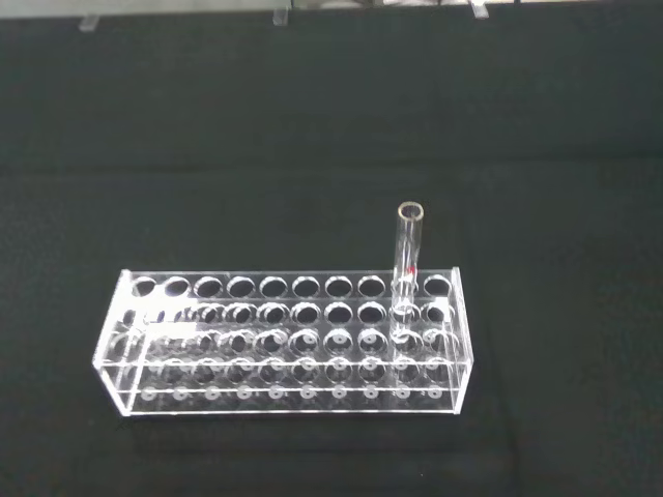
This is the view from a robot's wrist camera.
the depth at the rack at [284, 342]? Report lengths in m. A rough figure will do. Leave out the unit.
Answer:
0.47
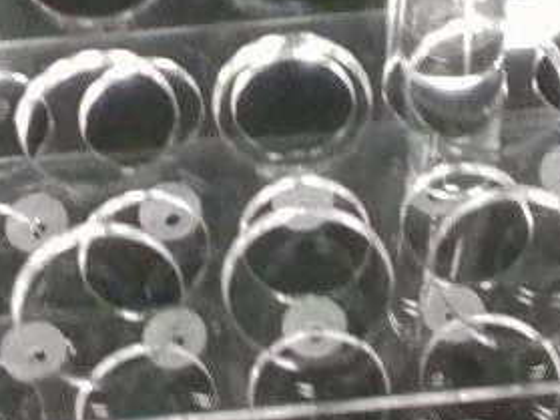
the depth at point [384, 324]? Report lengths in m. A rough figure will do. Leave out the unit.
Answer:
0.22
